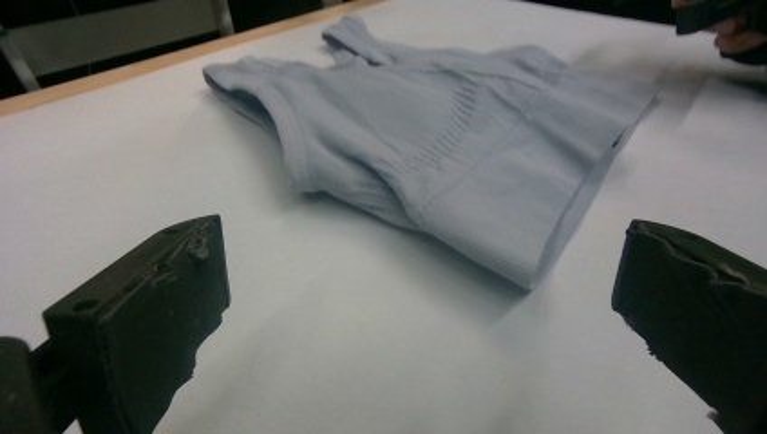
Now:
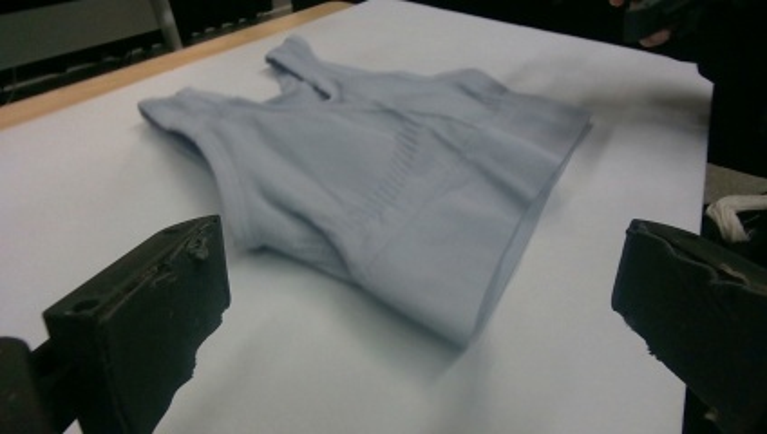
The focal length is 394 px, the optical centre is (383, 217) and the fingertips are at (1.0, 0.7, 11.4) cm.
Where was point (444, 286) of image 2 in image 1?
[504, 231]
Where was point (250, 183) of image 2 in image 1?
[309, 130]
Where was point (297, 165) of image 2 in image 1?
[355, 117]
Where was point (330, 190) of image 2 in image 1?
[386, 140]
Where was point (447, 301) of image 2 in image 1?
[508, 243]
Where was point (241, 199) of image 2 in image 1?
[300, 143]
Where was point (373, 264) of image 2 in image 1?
[431, 204]
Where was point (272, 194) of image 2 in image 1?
[330, 139]
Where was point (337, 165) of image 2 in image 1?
[394, 118]
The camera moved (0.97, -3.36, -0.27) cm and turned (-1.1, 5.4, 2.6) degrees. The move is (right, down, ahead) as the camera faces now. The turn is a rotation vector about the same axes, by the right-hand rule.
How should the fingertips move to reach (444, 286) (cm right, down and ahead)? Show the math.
In image 1: (504, 231)
Lens distortion: small
With the camera's turn undone = (504, 231) rotated by (1.1, -5.4, -2.6) degrees = (465, 219)
Disparity in y = 219 - 286 = -67 px
Pixels from centre = 219 - 217 = 2 px
Depth = (focal length × move down - pixels from centre × move ahead) / disparity = (394 × (-3.36) - 2 × (-0.27)) / (-67) = (-1323.84 - (-0.54)) / (-67) = -1323.3 / (-67) = 19.8 cm
Right of the camera = (x - centre x) × depth / focal length = (444 - 383) × 19.8 / 394 = 3.1 cm
Down from the camera = (y - centre y) × depth / focal length = (286 - 217) × 19.8 / 394 = 3.5 cm
From the fingertips = (right, down, depth) - fingertips = (3.1, 3.5, 19.8) - (1.0, 0.7, 11.4) = (2.1, 2.8, 8.4) cm
If I closed now, would that point be between the fingertips? no
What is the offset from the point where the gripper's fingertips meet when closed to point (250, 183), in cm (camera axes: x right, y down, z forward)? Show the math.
In image 1: (309, 130)
Lens distortion: small
With the camera's turn undone = (309, 130) rotated by (1.1, -5.4, -2.6) degrees = (265, 124)
Disparity in y = 124 - 183 = -59 px
Pixels from centre = 124 - 217 = -93 px
Depth = (focal length × move down - pixels from centre × move ahead) / disparity = (394 × (-3.36) - (-93) × (-0.27)) / (-59) = (-1323.84 - 25.11) / (-59) = -1348.95 / (-59) = 22.9 cm
Right of the camera = (x - centre x) × depth / focal length = (250 - 383) × 22.9 / 394 = -7.7 cm
Down from the camera = (y - centre y) × depth / focal length = (183 - 217) × 22.9 / 394 = -2.0 cm
From the fingertips = (right, down, depth) - fingertips = (-7.7, -2.0, 22.9) - (1.0, 0.7, 11.4) = (-8.7, -2.7, 11.5) cm
If I closed now, would that point be between the fingertips? no
